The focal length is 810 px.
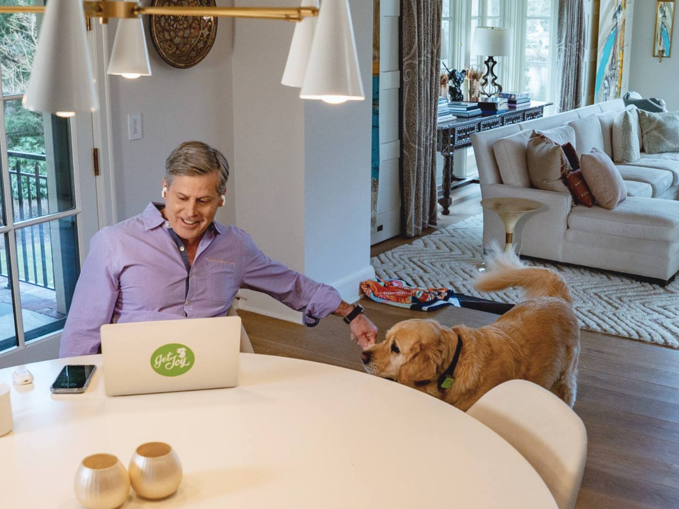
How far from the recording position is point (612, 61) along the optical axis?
31.4 feet

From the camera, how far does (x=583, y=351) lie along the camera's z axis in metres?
3.91

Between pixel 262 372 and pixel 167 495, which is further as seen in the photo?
pixel 262 372

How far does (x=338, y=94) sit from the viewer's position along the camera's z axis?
4.44 feet

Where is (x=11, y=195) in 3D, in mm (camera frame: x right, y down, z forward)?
(-1279, -229, 3125)

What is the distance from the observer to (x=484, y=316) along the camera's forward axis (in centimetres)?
439

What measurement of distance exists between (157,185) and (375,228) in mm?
2247

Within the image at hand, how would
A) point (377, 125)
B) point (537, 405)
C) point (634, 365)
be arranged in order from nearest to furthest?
1. point (537, 405)
2. point (634, 365)
3. point (377, 125)

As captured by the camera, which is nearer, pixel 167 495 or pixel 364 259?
pixel 167 495

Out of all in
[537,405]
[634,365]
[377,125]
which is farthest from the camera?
[377,125]

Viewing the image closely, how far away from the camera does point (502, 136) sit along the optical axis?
5535 millimetres

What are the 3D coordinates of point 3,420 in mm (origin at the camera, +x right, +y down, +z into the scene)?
(-664, 328, 1580)

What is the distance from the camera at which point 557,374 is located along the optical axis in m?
2.85

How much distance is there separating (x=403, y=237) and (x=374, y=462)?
4.52m

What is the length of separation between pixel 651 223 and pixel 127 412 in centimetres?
401

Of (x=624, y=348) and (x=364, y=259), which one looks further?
(x=364, y=259)

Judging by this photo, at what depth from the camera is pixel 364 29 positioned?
429 cm

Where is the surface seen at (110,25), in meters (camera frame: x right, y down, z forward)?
(-0.97, -0.97, 3.41)

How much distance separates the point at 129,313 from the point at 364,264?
258 centimetres

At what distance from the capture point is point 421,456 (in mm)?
1571

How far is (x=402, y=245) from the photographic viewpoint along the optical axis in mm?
5793

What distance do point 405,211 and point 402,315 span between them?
1781 millimetres

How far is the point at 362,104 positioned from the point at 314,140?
1.52 feet
